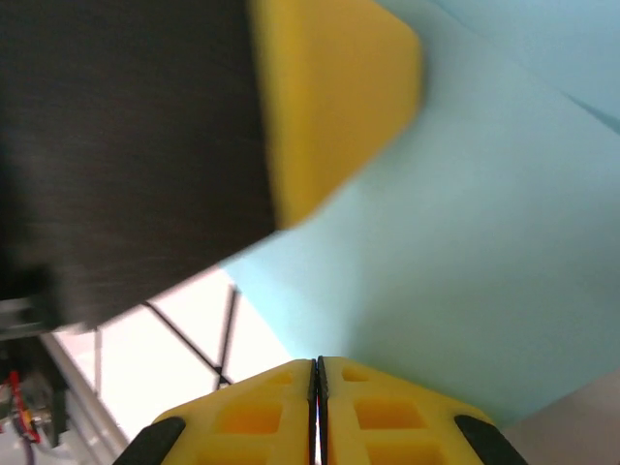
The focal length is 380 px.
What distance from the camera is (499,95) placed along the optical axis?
0.218ft

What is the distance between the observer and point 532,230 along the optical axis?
6.7cm

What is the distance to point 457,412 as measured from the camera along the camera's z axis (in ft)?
0.209

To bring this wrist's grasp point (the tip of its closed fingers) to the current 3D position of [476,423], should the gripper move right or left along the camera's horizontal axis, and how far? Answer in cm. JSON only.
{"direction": "right", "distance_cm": 2.4}

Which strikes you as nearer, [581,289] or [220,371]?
[581,289]

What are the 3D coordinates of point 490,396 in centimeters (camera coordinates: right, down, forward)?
(3.7, 3.2, 7.7)

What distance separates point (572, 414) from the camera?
6.8 cm

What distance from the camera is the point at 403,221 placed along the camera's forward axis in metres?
0.083

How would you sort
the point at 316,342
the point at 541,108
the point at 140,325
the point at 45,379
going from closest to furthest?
the point at 541,108 < the point at 316,342 < the point at 140,325 < the point at 45,379

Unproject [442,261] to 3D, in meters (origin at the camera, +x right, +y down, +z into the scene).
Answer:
(0.027, 0.005, 0.079)

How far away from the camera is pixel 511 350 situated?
7.3 centimetres

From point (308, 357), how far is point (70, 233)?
0.076m

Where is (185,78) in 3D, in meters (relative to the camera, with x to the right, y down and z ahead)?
(-0.014, -0.018, 0.043)

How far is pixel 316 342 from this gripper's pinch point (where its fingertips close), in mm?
14

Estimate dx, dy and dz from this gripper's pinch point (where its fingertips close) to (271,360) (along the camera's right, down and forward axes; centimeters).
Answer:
(-1.4, 0.4, 2.6)

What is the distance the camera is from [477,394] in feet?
0.258

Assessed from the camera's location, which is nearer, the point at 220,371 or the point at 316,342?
the point at 316,342

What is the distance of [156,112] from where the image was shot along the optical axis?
44mm

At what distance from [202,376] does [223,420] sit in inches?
3.47

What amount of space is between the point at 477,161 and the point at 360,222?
2.9 centimetres

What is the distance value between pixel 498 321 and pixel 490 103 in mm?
41

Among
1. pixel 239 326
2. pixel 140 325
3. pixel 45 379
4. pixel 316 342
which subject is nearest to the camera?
pixel 316 342

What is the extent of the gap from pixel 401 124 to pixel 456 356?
4.9cm

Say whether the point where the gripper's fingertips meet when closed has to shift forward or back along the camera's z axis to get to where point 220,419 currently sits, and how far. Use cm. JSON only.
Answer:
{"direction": "back", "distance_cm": 2.8}

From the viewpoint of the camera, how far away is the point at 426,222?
0.260 ft

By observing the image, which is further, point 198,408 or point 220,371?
point 220,371

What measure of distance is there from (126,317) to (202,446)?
14.6 centimetres
